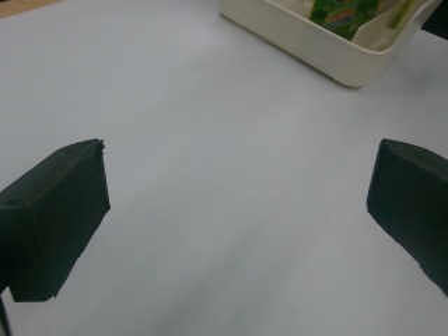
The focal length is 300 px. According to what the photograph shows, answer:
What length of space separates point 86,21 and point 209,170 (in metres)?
0.25

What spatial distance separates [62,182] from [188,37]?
33.3 centimetres

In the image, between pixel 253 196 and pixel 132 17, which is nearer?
pixel 253 196

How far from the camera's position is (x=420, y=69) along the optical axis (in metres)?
0.39

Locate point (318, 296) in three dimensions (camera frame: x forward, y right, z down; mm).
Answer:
(197, 61, 83)

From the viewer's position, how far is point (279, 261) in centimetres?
20.8

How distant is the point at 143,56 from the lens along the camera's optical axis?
327 mm

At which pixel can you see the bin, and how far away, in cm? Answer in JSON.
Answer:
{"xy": [313, 44], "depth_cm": 32.6}

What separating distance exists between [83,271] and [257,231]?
117 millimetres

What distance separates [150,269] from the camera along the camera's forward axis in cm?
19.3

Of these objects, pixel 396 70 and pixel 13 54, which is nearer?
pixel 13 54

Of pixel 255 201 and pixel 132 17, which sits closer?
pixel 255 201

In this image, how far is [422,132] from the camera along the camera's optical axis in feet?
1.02

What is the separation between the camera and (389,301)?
0.20m

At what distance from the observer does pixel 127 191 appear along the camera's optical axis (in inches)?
8.85

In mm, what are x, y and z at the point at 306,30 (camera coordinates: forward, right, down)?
(321, 88, -145)

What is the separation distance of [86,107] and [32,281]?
0.24 meters

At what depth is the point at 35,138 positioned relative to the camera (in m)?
0.24
